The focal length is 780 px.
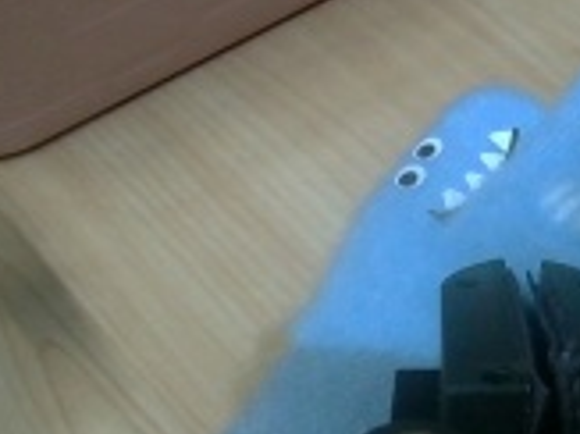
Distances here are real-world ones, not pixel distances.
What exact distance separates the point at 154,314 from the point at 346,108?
0.109 meters

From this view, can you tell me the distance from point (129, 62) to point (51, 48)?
30mm

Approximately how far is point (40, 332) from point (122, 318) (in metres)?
0.026

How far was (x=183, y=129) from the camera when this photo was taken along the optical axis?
0.313 metres

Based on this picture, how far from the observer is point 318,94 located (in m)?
0.314

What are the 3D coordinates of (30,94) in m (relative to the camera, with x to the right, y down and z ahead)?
(-0.089, -0.042, 0.301)

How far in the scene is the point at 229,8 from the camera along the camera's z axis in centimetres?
32.5

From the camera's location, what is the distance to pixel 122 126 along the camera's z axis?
32.1 cm

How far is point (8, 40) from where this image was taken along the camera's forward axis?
283 millimetres

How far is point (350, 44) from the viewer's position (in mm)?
331

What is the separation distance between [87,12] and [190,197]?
0.071 meters

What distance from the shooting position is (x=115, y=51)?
30.9 centimetres

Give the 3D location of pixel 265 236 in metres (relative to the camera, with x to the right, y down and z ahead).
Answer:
(-0.007, 0.007, 0.272)

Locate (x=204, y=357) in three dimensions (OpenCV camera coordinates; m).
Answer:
(-0.025, 0.044, 0.245)

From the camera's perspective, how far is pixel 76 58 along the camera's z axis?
30.2 centimetres

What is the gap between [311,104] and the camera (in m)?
0.311

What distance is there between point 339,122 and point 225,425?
12.7cm
